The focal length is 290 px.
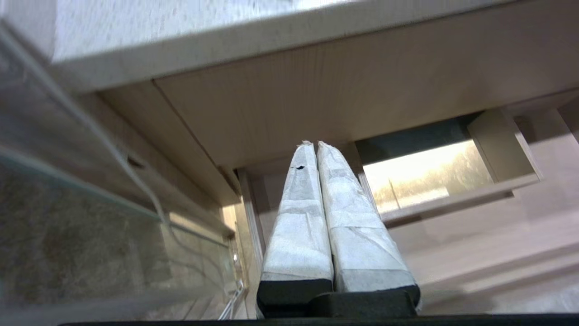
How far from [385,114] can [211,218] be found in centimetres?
45.6

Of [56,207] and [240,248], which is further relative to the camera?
[240,248]

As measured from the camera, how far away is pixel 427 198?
3.242ft

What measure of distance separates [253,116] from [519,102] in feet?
2.18

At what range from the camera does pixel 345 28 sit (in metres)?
0.26

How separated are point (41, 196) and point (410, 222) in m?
0.71

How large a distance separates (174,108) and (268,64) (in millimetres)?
125

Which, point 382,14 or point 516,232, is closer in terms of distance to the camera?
point 382,14

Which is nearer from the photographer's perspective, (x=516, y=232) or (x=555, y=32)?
(x=555, y=32)

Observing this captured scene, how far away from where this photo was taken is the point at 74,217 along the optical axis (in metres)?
0.27

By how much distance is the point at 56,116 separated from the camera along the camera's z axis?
0.24 m

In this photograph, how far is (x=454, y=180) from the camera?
3.113ft

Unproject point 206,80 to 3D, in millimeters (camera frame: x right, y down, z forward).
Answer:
(-91, -97, 311)

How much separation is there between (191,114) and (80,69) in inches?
5.62

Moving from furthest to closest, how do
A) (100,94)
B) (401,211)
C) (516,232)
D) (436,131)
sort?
(436,131)
(516,232)
(401,211)
(100,94)

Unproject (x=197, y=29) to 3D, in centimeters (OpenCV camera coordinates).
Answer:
(-7.3, -11.0, 22.5)

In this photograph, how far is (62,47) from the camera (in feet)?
0.72

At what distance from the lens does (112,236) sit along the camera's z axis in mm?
325

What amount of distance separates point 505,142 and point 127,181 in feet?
2.66

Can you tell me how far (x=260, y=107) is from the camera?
1.279 feet

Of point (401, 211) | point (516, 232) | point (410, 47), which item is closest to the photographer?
point (410, 47)

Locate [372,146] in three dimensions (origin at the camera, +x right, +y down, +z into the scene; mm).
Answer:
(237, -68, 839)

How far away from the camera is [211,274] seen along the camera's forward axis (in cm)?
65.7
